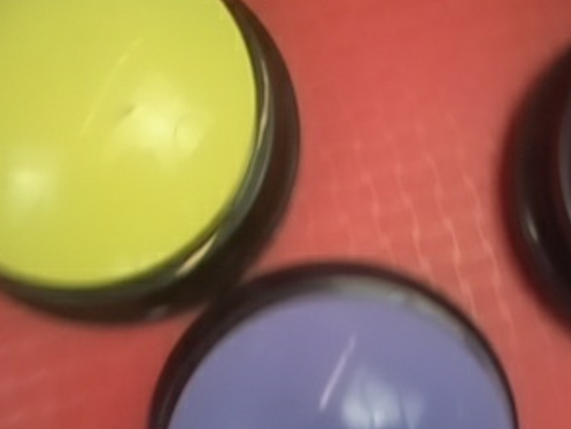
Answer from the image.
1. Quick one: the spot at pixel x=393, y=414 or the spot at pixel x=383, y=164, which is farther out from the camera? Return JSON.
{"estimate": "spot at pixel x=383, y=164"}
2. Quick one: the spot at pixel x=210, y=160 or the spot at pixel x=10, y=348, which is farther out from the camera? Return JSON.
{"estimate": "spot at pixel x=10, y=348"}
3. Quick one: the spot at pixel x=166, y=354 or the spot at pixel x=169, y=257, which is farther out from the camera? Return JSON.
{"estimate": "spot at pixel x=166, y=354"}
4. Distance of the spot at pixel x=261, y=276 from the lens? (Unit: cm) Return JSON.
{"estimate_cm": 14.1}
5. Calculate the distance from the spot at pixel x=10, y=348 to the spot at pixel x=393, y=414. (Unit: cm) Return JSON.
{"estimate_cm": 9.2}
